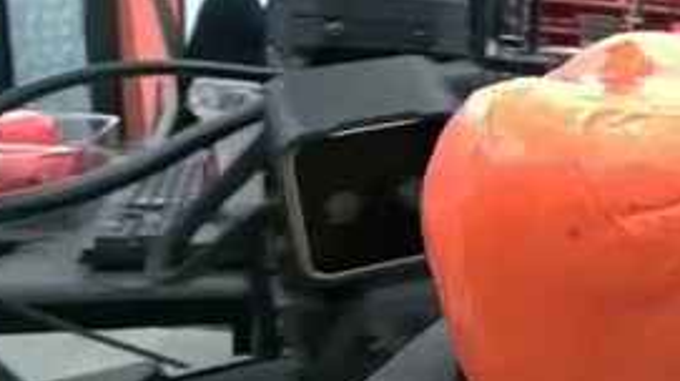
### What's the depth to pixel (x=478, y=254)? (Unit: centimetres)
Roughly 8.0 centimetres.

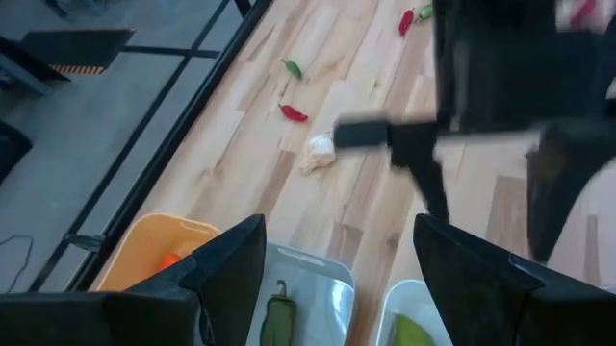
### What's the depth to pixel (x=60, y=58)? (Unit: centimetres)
Roughly 259.8 centimetres.

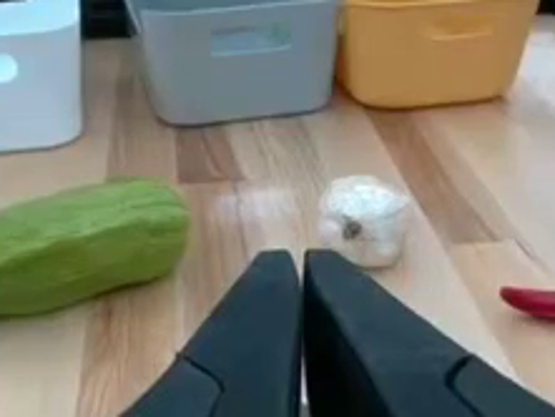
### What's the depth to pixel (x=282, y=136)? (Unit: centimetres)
Roughly 53.0 centimetres.

